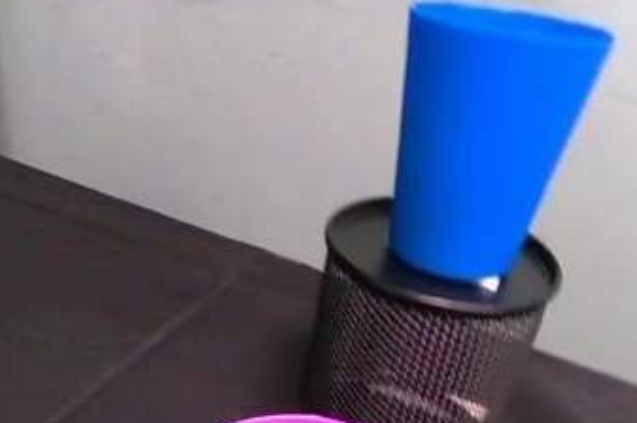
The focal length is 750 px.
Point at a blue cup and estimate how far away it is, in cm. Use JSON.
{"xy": [498, 82], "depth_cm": 21.3}
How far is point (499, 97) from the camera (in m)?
0.215
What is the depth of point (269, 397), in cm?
33.7
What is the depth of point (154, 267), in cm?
43.1
